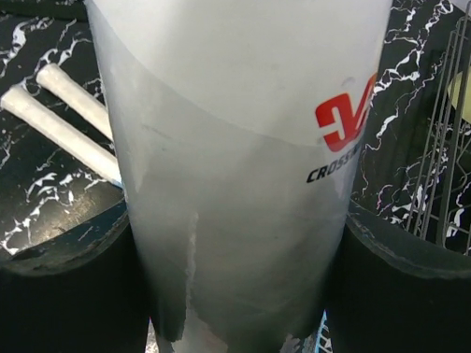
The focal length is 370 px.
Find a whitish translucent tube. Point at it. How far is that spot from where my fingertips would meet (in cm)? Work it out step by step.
Where the fingertips would meet: at (240, 188), depth ≈ 14.9 cm
Whitish translucent tube: at (15, 101), depth ≈ 40.0 cm
Ahead = object depth - fingertip depth = 40.0 - 14.9 = 25.1 cm
Right of the fingertips ≈ -25.1 cm
Down from the fingertips ≈ -6.2 cm
Total distance = √(ahead² + right² + down²) = √(25.1² + (-25.1)² + (-6.2)²) = 36.0 cm
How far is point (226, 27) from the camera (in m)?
0.06
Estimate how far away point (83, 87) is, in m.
0.45
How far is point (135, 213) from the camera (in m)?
0.09
